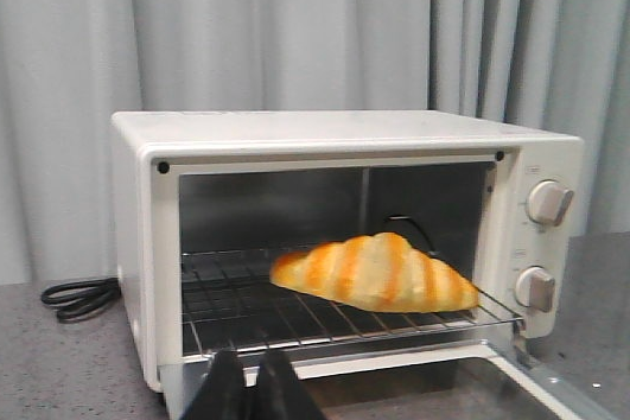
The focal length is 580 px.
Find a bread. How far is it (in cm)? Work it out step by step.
Position in the image: (375, 273)
Edges: (271, 272), (456, 272)
Span in the image = 456 - 271 = 185 px
Actual span ≈ 14.1 cm
Depth = focal length * actual span / span in the image = 580 * 14.1 / 185 = 44.2 cm
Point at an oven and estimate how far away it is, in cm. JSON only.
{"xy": [441, 399], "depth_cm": 46.7}
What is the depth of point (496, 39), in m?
0.790
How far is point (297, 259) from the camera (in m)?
0.461
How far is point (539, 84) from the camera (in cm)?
81.7
